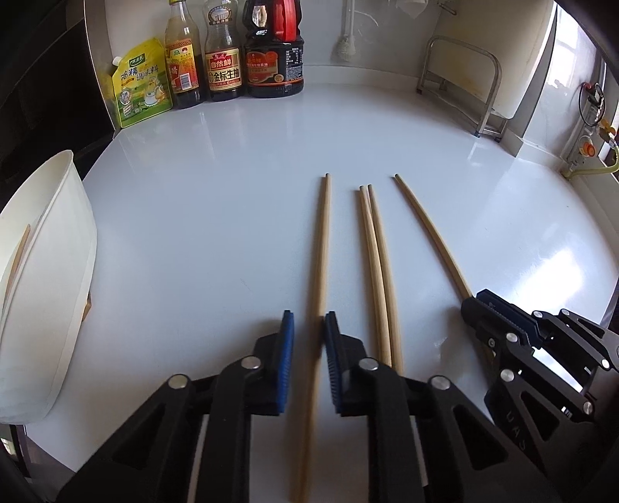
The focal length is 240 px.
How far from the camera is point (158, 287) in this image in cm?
13.9

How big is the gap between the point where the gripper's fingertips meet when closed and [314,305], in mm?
10

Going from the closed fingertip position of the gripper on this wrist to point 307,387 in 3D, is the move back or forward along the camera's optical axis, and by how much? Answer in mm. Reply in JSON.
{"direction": "back", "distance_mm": 20}

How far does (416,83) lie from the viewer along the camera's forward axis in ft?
1.30

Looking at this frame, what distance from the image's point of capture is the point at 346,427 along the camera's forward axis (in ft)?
0.32

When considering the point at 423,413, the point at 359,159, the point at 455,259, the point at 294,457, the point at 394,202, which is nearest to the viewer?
the point at 423,413

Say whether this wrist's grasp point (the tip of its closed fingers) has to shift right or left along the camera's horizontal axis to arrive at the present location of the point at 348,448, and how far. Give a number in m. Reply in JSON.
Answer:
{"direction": "right", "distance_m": 0.020}

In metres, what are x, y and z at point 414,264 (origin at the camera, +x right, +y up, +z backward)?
(0.074, -0.004, -0.153)

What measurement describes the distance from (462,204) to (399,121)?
0.18 metres

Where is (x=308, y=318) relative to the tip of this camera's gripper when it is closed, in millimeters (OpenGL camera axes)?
(0, 1, -2)

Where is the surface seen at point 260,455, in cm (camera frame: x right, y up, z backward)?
(-2.5, -10.0, -8.8)

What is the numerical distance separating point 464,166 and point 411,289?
0.21 meters

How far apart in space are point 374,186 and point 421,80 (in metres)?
0.44

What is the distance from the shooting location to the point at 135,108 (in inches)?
11.77

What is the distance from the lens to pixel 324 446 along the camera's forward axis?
9.3cm

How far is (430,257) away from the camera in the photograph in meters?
0.16

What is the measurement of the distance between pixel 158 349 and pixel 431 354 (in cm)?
16.6

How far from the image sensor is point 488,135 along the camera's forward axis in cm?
32.2

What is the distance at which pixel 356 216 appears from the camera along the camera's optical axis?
176 millimetres

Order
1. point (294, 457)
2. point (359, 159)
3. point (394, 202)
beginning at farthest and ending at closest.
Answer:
point (359, 159), point (394, 202), point (294, 457)

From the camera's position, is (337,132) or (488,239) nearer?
(488,239)

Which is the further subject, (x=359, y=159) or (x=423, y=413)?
(x=359, y=159)

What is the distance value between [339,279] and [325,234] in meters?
0.03

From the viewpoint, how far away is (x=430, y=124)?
297 millimetres

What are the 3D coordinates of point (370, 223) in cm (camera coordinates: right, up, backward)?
(4.4, 2.6, -16.6)

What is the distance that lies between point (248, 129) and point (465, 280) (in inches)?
11.07

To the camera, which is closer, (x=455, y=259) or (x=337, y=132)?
(x=455, y=259)
